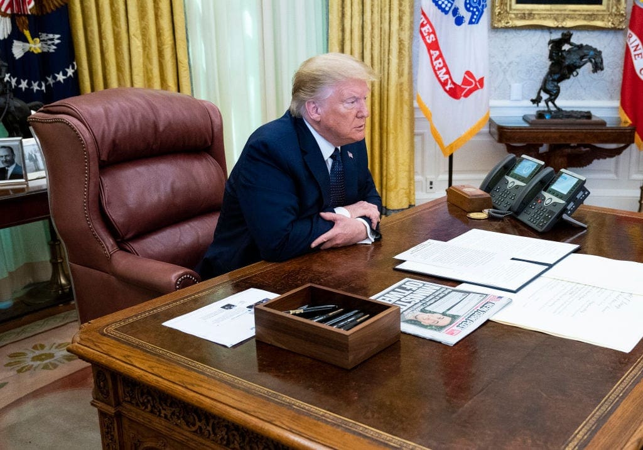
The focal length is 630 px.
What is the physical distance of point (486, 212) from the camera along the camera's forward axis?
2.32m

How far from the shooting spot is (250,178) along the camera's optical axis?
1.96 m

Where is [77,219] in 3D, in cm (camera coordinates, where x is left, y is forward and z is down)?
(84, 219, -2)

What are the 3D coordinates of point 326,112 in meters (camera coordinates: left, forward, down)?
(-0.02, 2.06, -0.37)

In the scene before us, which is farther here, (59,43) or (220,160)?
(59,43)

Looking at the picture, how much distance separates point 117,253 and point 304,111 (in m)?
0.81

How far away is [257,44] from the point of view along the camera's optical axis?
14.6 ft

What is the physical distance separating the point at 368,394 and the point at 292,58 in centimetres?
378

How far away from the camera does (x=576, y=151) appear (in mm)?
4426

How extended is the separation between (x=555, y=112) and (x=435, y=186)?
1083 millimetres

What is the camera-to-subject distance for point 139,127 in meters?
2.31

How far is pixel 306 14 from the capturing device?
14.9 feet

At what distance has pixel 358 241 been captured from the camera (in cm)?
199

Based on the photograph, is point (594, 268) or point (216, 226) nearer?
point (594, 268)

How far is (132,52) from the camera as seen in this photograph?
3771 millimetres

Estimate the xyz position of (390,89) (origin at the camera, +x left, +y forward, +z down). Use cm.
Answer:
(-51, 467, -100)

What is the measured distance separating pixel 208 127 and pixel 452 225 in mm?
1080

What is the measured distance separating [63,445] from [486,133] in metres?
3.82

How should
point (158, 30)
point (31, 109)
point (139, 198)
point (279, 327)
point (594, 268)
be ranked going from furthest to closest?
point (158, 30) > point (31, 109) > point (139, 198) > point (594, 268) > point (279, 327)

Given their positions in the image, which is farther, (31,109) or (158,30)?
(158,30)

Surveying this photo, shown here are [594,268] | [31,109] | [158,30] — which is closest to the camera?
[594,268]

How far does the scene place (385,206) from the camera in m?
4.90

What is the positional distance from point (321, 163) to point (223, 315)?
78 cm
